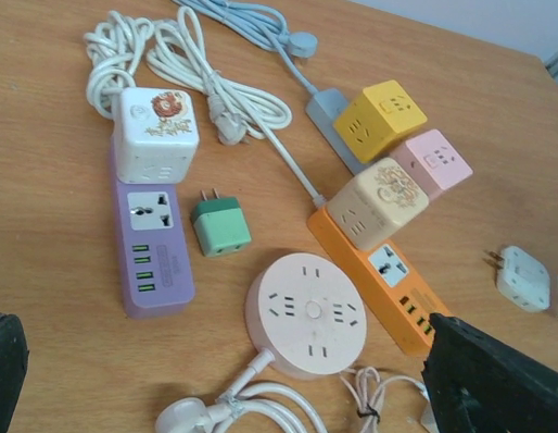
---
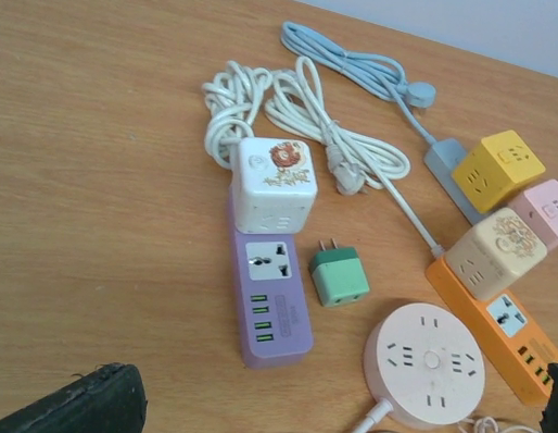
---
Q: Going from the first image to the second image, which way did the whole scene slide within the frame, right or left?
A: right
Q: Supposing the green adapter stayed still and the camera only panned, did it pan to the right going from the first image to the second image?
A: no
